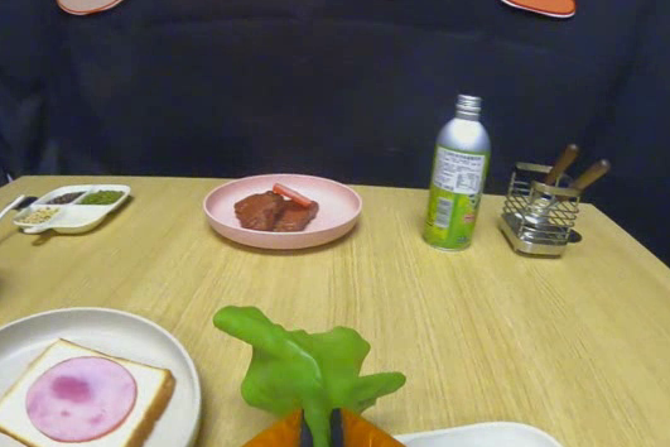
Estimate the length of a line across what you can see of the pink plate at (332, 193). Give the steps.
True span ≈ 20.8 cm
Edge pixels: (205, 212), (360, 212)
Span in pixels = 360 - 205 = 155 px
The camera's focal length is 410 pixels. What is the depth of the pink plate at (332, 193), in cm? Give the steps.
Distance = focal length · true span / span in pixels = 410 · 20.8 / 155 = 55.0 cm
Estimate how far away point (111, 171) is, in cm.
85.8
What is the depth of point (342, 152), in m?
0.75
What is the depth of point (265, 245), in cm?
45.9
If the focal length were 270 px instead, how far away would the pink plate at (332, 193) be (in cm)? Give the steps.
Distance = focal length · true span / span in pixels = 270 · 20.8 / 155 = 36.2 cm
